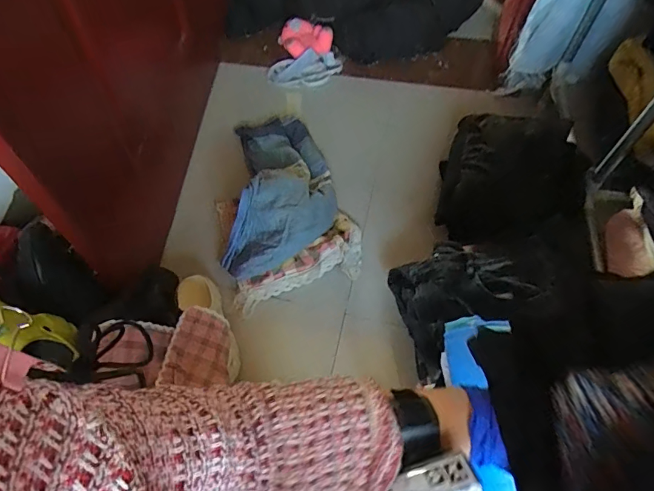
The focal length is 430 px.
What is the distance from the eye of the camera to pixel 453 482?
0.329 metres

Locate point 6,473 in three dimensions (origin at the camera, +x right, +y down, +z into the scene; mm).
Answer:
(-121, 86, 152)

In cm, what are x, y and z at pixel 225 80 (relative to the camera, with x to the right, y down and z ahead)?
(-31.8, -51.5, 132.0)

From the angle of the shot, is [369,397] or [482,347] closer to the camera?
[369,397]

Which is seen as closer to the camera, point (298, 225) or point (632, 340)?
point (632, 340)

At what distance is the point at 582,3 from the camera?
1.030m

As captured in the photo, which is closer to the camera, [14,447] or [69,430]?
[14,447]

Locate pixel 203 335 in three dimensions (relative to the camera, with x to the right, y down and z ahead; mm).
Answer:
(-232, 168, 788)

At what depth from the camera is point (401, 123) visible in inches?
52.18

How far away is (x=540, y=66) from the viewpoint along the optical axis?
1162mm

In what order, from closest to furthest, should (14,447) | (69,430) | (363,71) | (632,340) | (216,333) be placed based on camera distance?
(14,447) < (69,430) < (632,340) < (216,333) < (363,71)

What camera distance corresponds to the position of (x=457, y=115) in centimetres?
129.9

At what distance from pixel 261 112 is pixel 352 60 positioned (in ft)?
1.098

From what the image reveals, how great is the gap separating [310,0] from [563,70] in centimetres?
70.4

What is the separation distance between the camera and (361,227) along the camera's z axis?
1040mm

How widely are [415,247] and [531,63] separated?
1.928 feet

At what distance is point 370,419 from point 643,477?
0.549 feet

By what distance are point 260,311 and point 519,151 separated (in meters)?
0.633

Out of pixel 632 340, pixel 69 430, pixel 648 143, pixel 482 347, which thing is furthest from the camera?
pixel 648 143

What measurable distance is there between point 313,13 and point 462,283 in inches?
36.88

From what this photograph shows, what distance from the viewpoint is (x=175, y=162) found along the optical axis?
53.18 inches

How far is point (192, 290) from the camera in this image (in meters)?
0.922

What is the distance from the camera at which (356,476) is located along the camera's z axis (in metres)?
0.331
